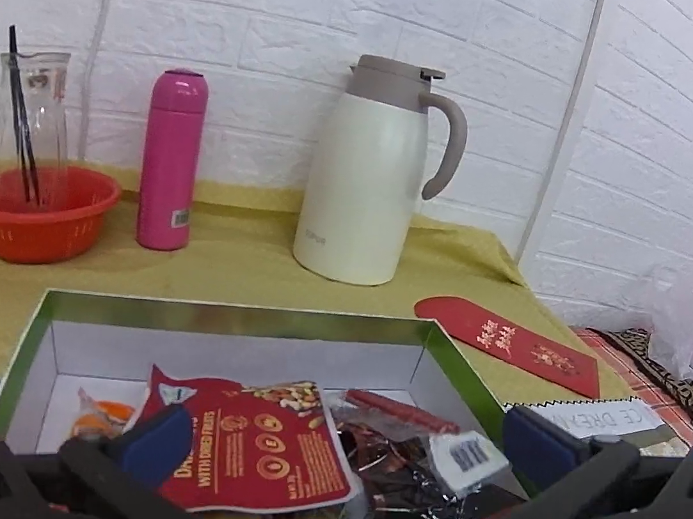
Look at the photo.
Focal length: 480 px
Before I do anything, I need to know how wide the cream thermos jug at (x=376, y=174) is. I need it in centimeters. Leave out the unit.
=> 14.9
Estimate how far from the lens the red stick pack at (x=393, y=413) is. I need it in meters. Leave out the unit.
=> 0.271
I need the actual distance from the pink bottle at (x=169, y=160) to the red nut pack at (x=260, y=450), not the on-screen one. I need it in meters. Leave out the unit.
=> 0.369
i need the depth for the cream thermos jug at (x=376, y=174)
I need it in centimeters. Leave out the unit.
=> 51.2
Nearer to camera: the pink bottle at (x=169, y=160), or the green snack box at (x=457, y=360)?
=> green snack box
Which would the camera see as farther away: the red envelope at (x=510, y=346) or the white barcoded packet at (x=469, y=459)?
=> red envelope
